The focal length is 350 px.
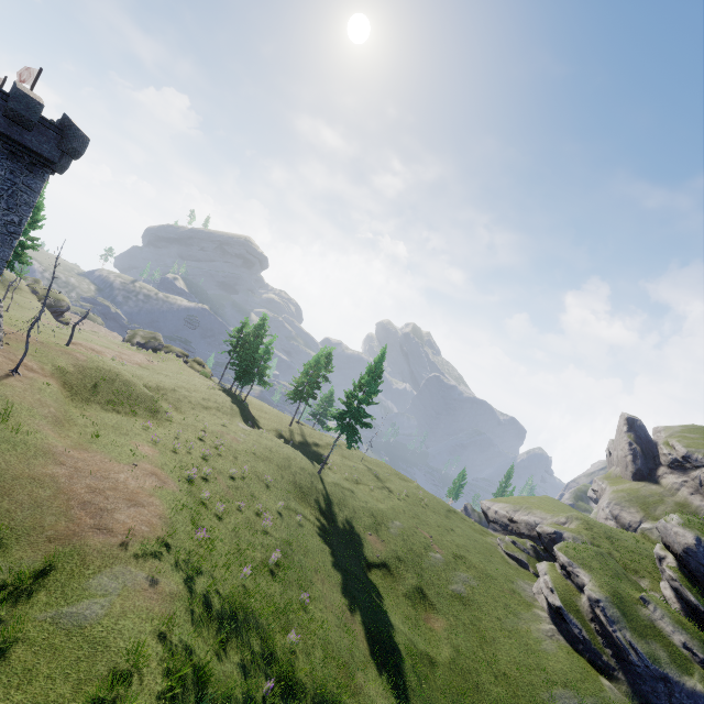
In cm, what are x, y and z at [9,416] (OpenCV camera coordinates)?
(-1710, 321, 1756)

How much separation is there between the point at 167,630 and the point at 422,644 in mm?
19318

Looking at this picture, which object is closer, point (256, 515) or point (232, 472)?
point (256, 515)

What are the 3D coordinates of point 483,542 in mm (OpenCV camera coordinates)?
(15603, 22653, 41781)

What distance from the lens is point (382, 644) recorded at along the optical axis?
834 inches

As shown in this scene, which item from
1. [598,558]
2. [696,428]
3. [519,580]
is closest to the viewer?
[598,558]

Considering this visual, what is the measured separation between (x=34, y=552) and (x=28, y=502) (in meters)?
2.59

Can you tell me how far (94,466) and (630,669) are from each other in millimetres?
38230

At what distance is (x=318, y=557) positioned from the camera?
25.0m

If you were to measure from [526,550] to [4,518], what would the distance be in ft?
157

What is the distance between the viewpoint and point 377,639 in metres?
21.3

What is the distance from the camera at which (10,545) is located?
479 inches

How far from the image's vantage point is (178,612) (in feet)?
39.9

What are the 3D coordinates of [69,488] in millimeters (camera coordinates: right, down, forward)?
(-12286, 5964, 15328)

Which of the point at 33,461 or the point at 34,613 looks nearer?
the point at 34,613

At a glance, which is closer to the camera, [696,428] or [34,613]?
[34,613]

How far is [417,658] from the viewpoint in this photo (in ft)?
71.6

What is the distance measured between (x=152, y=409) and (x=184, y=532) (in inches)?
625

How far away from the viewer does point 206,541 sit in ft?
53.8

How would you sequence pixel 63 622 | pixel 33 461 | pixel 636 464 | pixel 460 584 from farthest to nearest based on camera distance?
pixel 636 464, pixel 460 584, pixel 33 461, pixel 63 622

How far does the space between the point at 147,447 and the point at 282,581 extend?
11.9 meters

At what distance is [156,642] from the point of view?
10.5 meters

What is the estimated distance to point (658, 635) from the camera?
2636 centimetres
